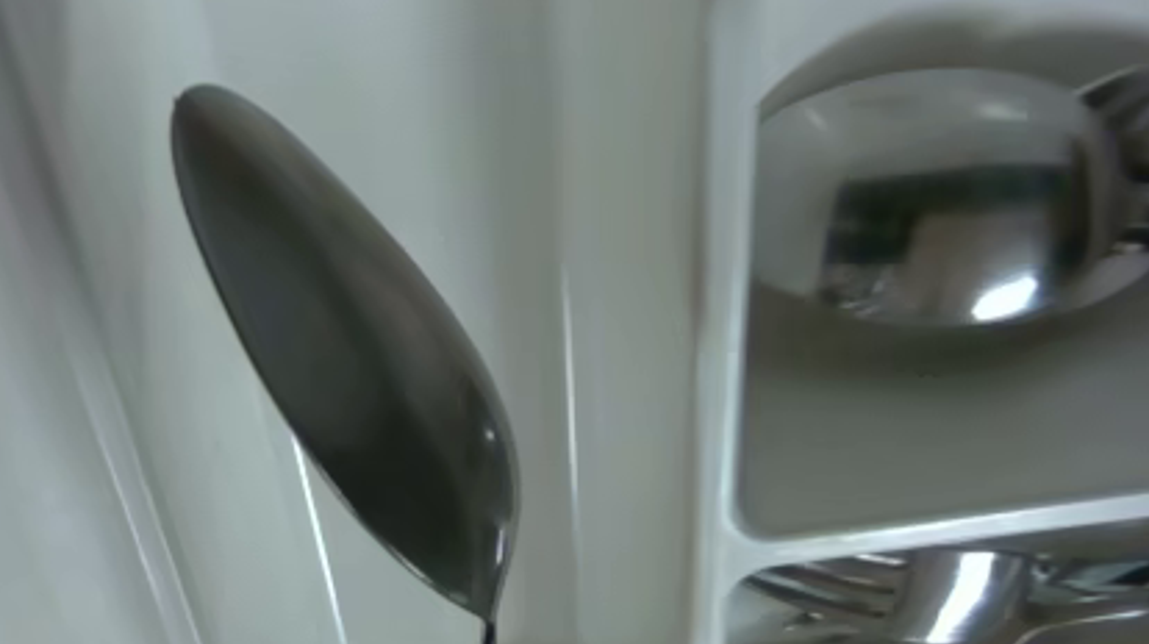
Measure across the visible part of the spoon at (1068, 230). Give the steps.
True size ≈ 3.6 cm
Endpoints: (1068, 92), (1068, 309)
Size in pixels = 309 - 92 = 217 px
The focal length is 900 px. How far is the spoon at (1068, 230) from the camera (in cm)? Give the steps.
Distance = focal length · true size / size in pixels = 900 · 3.6 / 217 = 14.9 cm
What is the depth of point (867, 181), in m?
0.149
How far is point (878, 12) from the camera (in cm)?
14.1
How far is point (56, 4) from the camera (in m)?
0.132
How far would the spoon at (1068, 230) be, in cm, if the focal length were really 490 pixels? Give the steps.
Distance = focal length · true size / size in pixels = 490 · 3.6 / 217 = 8.1 cm
